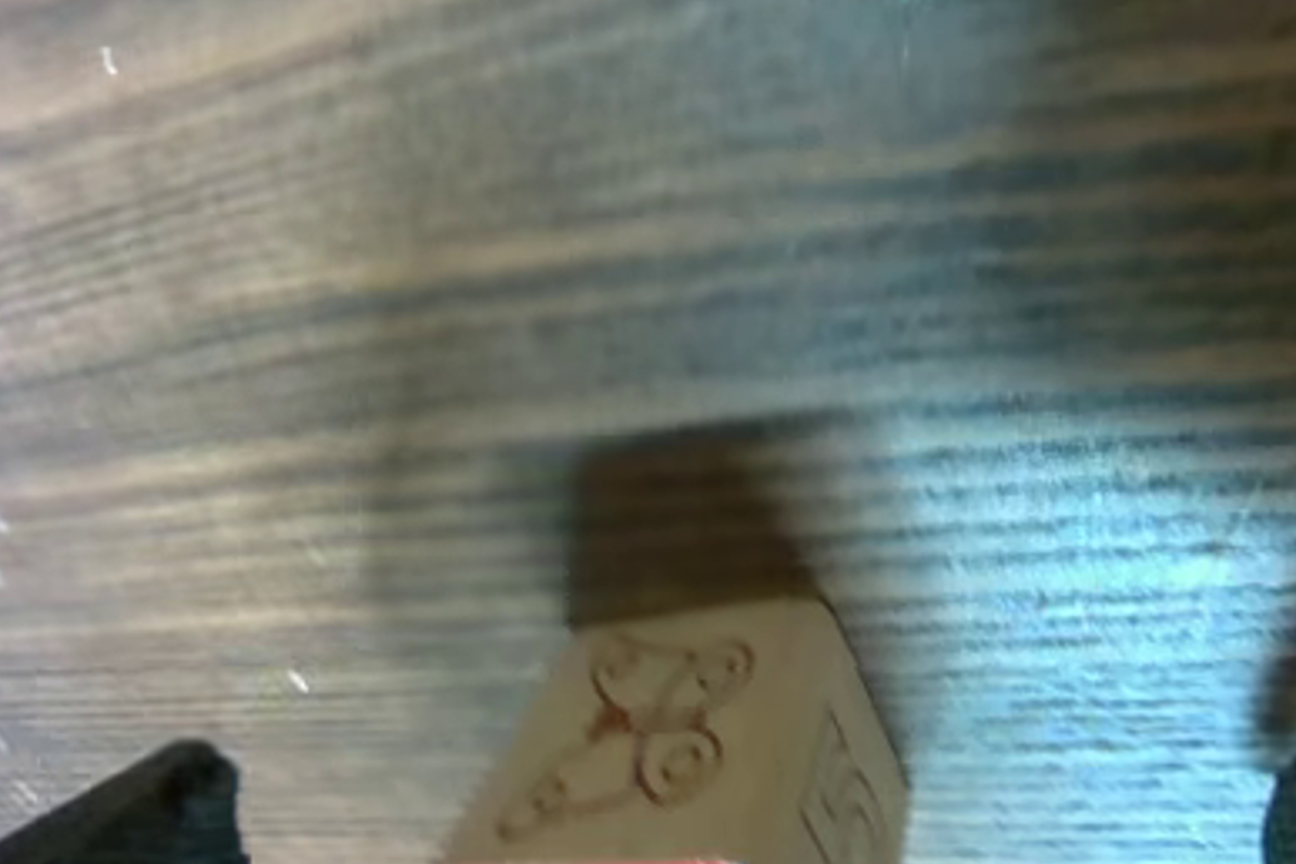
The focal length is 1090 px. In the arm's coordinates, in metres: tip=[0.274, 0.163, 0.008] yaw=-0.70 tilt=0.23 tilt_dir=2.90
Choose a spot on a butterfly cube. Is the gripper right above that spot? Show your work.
Butterfly cube: pixel (671, 858)
Where the gripper would land: (775, 806)
Offset right in the image ≈ -0.006 m
Offset up in the image ≈ 0.005 m (measured in the arm's xy plane; from this camera angle, the point appears below the landing spot)
Image right, in the arm's axes = (cos(yaw), sin(yaw)) = (cos(-0.70), sin(-0.70)) = (0.765, -0.644)
Image up, in the arm's axes = (-sin(yaw), cos(yaw)) = (0.644, 0.765)
Move = offset right · image right + offset up · image up = -0.006 · (0.765, -0.644) + 0.005 · (0.644, 0.765) = (-0.001, 0.008) m
Target = tip + move = (0.274, 0.163) + (-0.001, 0.008) = (0.273, 0.171) m
Distance to move = √((-0.001)² + 0.008²) = 0.008 m
Lined up (within 0.02 m)? 0.008 < 0.02, so yes
